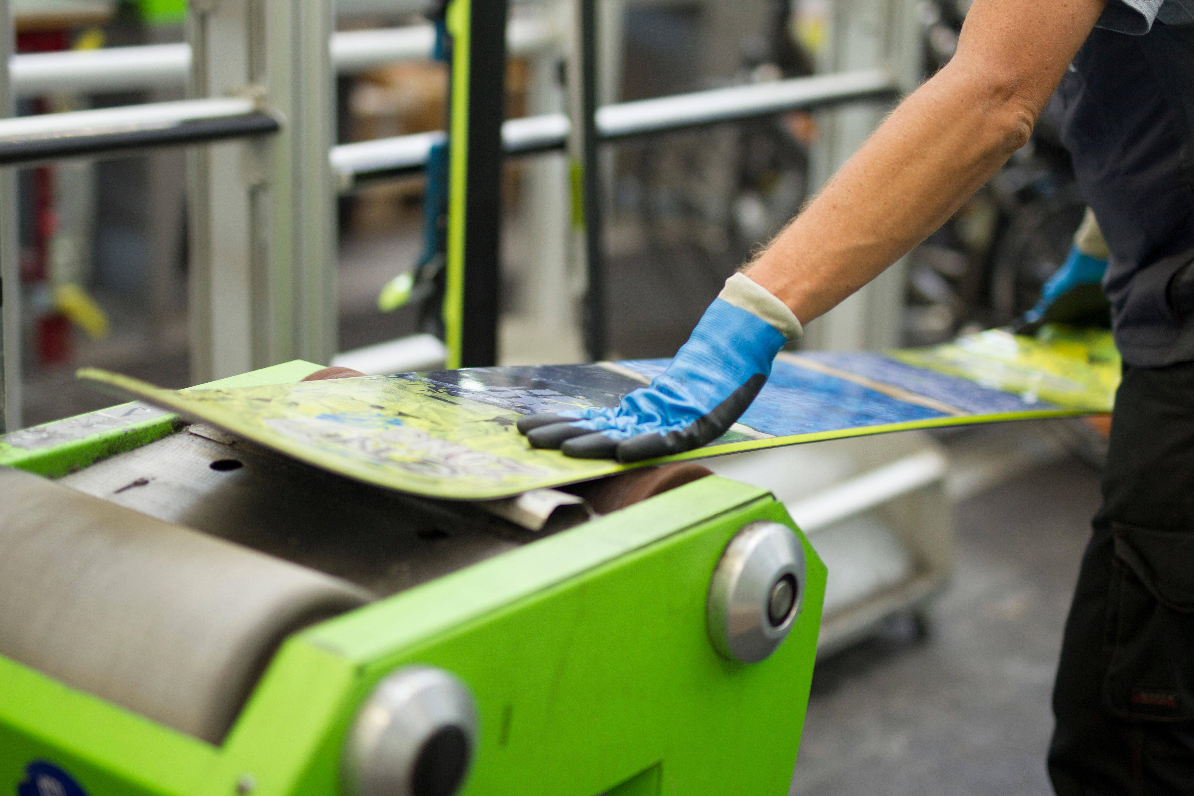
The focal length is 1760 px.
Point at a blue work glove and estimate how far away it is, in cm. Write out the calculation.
Pixel: (683, 386)
Endpoints: (566, 455), (795, 316)
Apparent size = √((795 - 566)² + (455 - 316)²) = 268 px
Real size ≈ 22.6 cm
Depth = focal length · real size / apparent size = 1760 · 22.6 / 268 = 148.4 cm
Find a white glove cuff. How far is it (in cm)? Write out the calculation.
Pixel: (761, 304)
Endpoints: (726, 281), (804, 334)
Apparent size = √((804 - 726)² + (334 - 281)²) = 94 px
Real size ≈ 7.9 cm
Depth = focal length · real size / apparent size = 1760 · 7.9 / 94 = 147.9 cm
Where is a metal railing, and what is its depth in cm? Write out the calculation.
Pixel: (622, 122)
Endpoints: (336, 165), (894, 79)
Apparent size = √((894 - 336)² + (165 - 79)²) = 565 px
Real size ≈ 81.6 cm
Depth = focal length · real size / apparent size = 1760 · 81.6 / 565 = 254.2 cm
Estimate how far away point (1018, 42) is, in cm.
145.6
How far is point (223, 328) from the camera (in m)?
2.13
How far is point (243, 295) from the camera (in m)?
2.10
